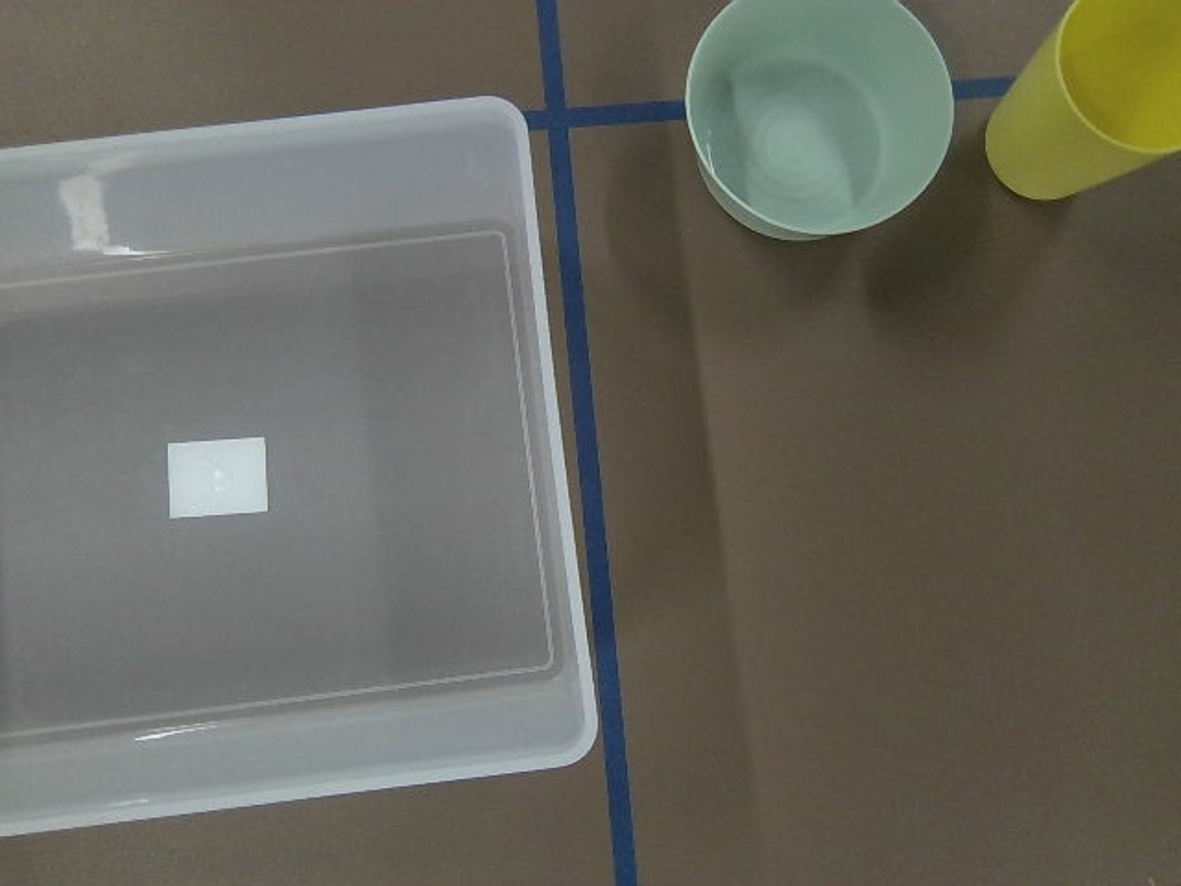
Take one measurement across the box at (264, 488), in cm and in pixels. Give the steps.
Real span: about 24.1 cm
Edges: (222, 125), (301, 798)
Span in the image = sqrt((301 - 222)^2 + (798 - 125)^2) = 678 px
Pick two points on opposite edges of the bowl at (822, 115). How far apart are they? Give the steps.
Real span: about 12.0 cm
Edges: (687, 119), (953, 119)
Span in the image = 953 - 687 = 266 px
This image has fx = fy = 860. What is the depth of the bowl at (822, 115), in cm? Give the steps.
Distance = focal length * real span / span in the image = 860 * 12.0 / 266 = 38.8 cm
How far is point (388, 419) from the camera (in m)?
0.406
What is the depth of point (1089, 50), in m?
0.402
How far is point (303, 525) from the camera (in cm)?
40.0
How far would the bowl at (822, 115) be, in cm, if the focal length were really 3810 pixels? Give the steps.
Distance = focal length * real span / span in the image = 3810 * 12.0 / 266 = 171.9 cm
